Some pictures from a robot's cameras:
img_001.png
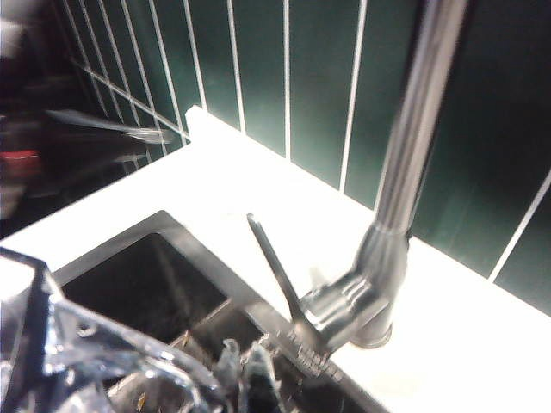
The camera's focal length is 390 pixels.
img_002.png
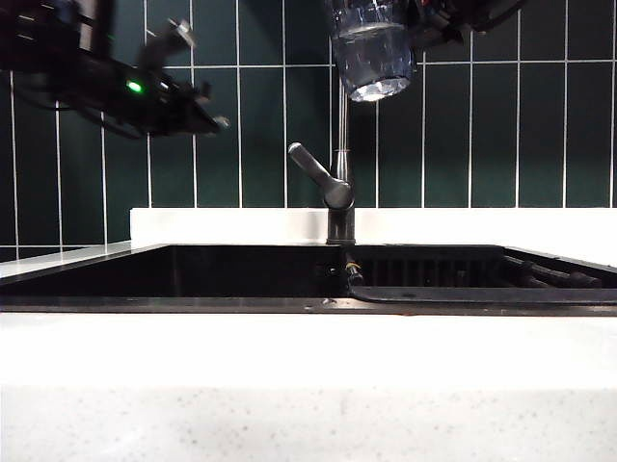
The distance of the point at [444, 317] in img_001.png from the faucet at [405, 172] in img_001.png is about twenty-one centimetres.
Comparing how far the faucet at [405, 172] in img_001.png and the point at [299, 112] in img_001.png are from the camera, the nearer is the faucet at [405, 172] in img_001.png.
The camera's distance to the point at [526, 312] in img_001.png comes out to thirty-one centimetres.
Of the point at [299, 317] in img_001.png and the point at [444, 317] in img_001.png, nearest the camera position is the point at [299, 317] in img_001.png.
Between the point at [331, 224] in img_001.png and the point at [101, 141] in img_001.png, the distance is twenty-five centimetres.
